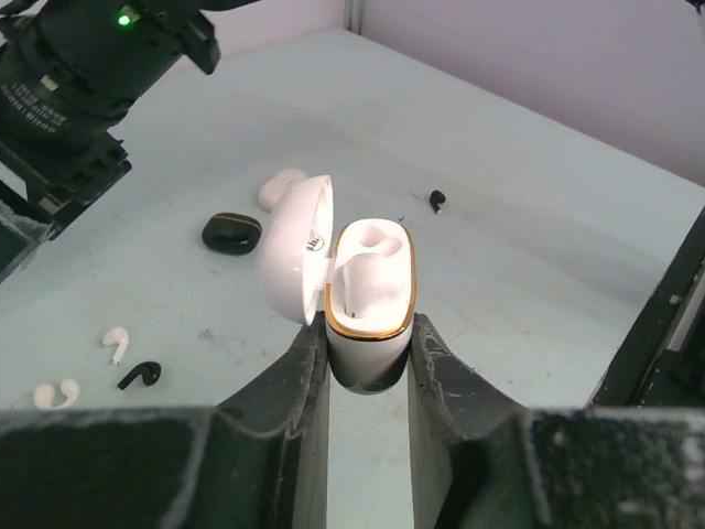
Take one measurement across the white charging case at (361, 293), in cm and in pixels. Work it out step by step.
Actual size ≈ 4.8 cm
Endpoints: (278, 203), (408, 344)
Size in pixels = √((408 - 278)² + (344 - 203)²) = 192 px
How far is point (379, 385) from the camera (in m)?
0.121
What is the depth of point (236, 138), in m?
0.601
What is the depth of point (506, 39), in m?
0.758
